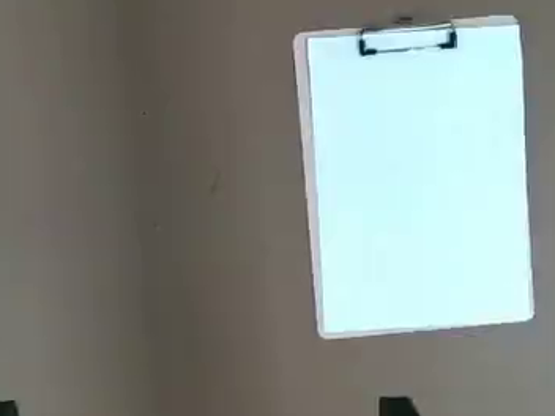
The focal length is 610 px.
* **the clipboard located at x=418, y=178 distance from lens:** 62.5 centimetres
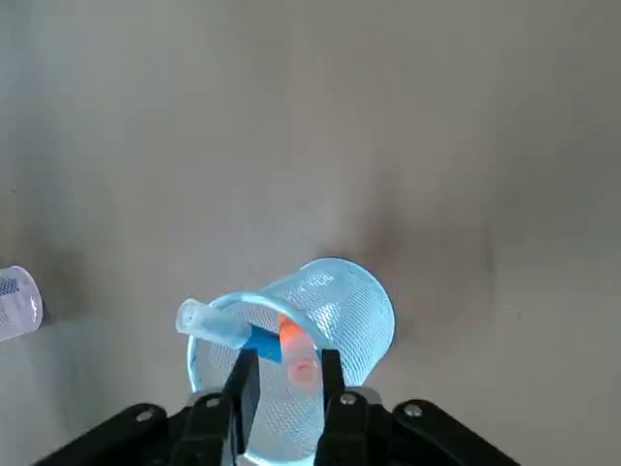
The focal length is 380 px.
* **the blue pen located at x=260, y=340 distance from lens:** 18.6 centimetres
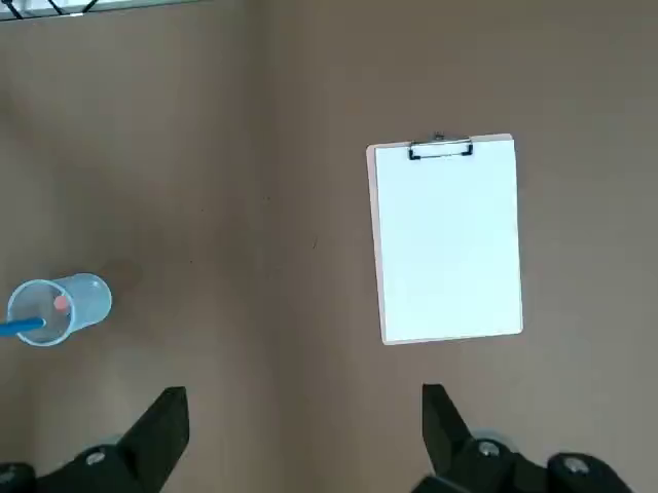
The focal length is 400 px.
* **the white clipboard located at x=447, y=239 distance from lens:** 61.5 centimetres
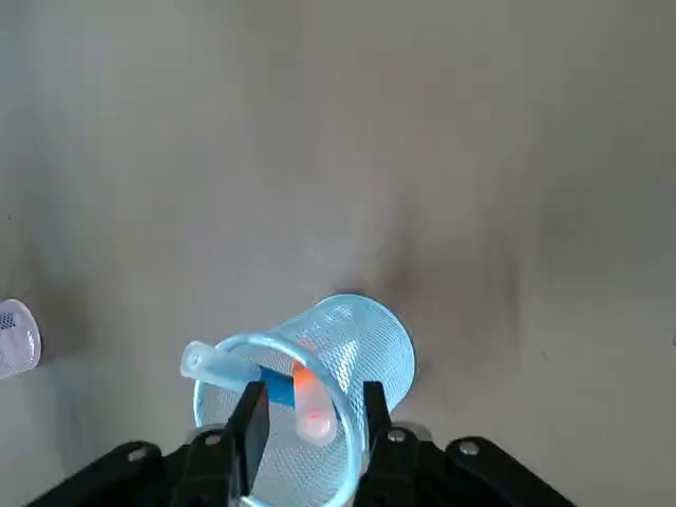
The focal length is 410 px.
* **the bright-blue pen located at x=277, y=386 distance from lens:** 19.5 centimetres
